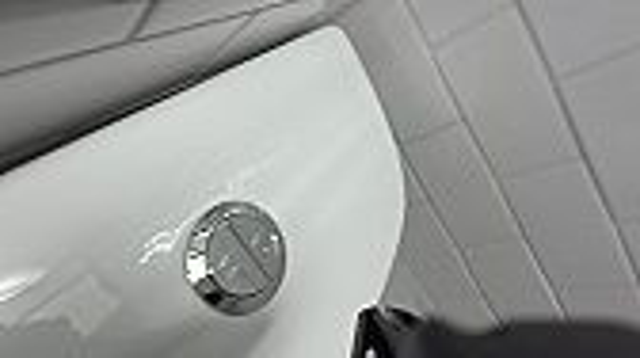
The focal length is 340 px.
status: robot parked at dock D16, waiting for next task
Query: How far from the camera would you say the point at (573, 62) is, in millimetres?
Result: Approx. 293 mm
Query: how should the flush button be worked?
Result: press one half down gently
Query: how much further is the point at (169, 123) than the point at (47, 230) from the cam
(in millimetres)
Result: Approx. 48 mm
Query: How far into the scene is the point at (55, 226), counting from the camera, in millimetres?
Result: Approx. 136 mm
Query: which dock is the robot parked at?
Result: the robot is parked at dock D16.
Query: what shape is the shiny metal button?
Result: it's round, with a line splitting it across the middle.
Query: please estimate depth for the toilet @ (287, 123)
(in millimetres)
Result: Approx. 246 mm
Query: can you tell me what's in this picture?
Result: it's a tilted close-up of a glossy white toilet cistern with a chrome flush button, next to tiled surfaces, with something black at the bottom edge.
